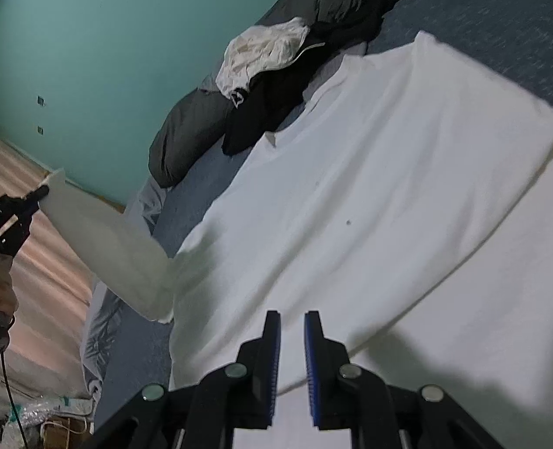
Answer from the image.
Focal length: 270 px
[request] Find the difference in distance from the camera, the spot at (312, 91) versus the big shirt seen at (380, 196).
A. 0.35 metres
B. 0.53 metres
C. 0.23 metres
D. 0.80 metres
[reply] C. 0.23 metres
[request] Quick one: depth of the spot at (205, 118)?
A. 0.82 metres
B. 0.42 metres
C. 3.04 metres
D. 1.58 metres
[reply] A. 0.82 metres
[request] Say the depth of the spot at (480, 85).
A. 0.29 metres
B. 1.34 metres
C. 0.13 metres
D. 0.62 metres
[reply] C. 0.13 metres
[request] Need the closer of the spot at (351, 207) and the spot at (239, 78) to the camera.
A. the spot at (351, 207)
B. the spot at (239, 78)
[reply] A. the spot at (351, 207)
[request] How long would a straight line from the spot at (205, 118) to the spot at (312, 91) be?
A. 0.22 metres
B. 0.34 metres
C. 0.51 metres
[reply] C. 0.51 metres
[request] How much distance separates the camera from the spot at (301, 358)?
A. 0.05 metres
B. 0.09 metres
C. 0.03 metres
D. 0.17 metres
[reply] D. 0.17 metres
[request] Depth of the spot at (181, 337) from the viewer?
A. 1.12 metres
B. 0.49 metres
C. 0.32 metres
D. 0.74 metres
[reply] C. 0.32 metres
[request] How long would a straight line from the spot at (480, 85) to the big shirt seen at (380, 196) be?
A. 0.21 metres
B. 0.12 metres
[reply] B. 0.12 metres
